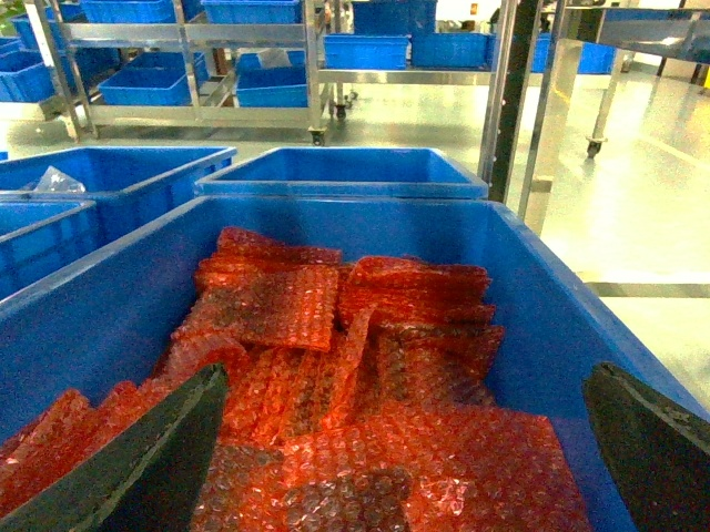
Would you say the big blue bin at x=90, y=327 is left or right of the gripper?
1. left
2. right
1. left
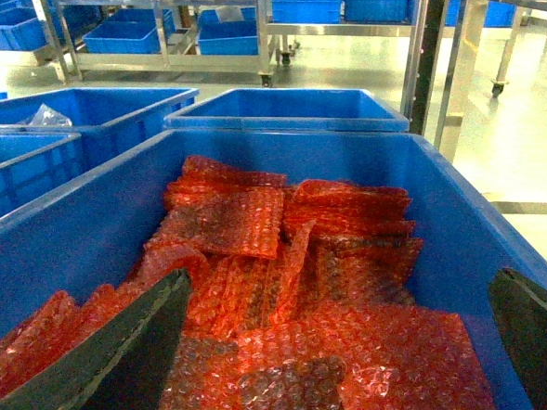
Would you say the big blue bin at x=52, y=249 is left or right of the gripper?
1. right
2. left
2. left
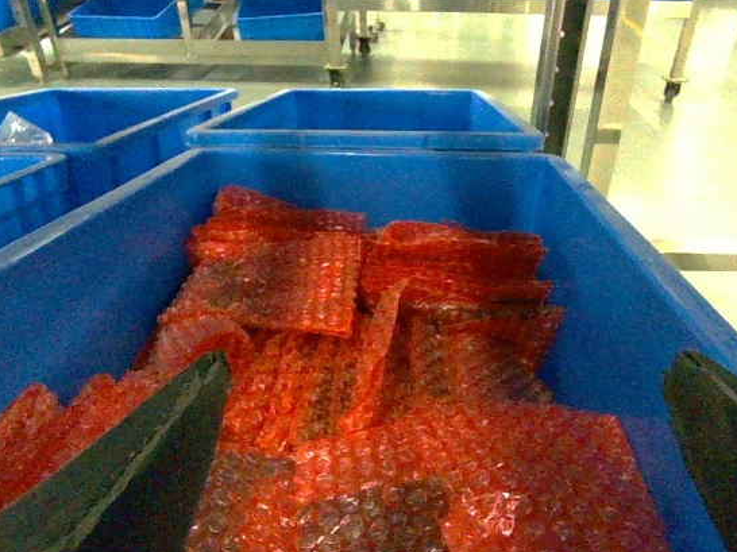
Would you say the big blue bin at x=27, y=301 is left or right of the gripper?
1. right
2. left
2. left
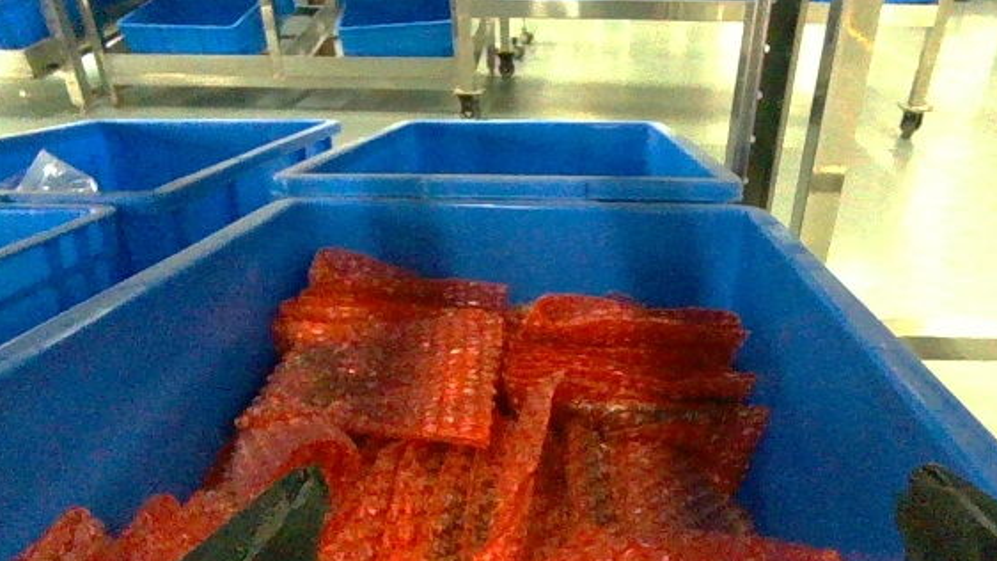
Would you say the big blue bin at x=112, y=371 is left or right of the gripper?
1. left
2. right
1. left
